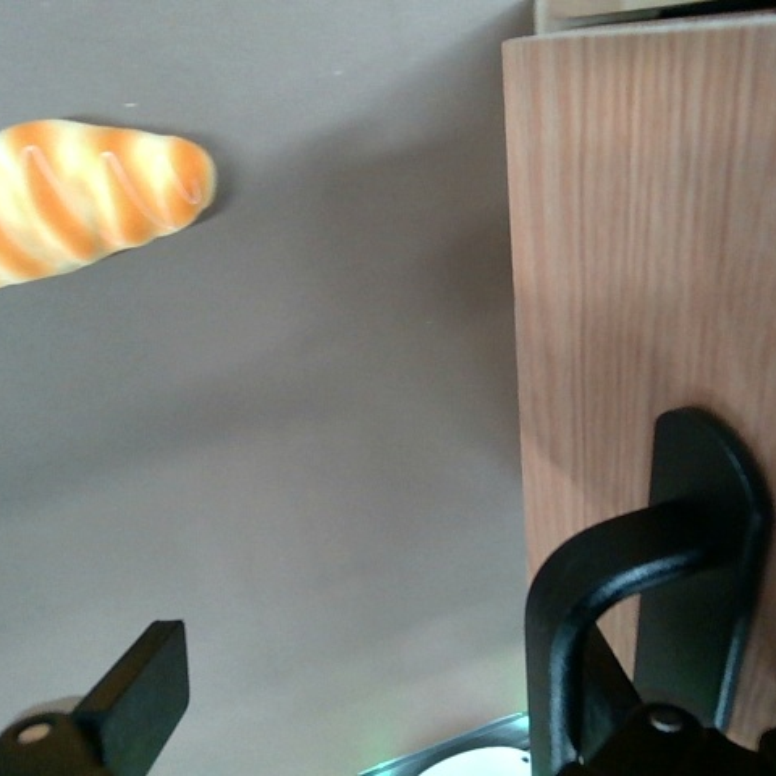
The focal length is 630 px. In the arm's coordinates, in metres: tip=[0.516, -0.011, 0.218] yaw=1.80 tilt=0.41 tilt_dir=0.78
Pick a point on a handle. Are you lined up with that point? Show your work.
Handle: pixel (652, 566)
Spot straight below the gripper: (302, 305)
Error right in the picture ≈ 0.051 m
Error up in the picture ≈ 0.037 m, ignoring height (the point only appears below the landing spot because of the viewpoint)
Picture right, in the arm's axes = (cos(yaw), sin(yaw)) = (cos(1.80), sin(1.80)) = (-0.227, 0.974)
Picture up, in the arm's axes = (-sin(yaw), cos(yaw)) = (-0.974, -0.227)
Move = error right · picture right + error up · picture up = 0.051 · (-0.227, 0.974) + 0.037 · (-0.974, -0.227) = (-0.048, 0.041) m
Goal = tip + move = (0.516, -0.011) + (-0.048, 0.041) = (0.468, 0.030) m
Distance to move = √((-0.048)² + 0.041²) = 0.063 m
Lined up (within 0.02 m)? 0.063 ≥ 0.02, so no
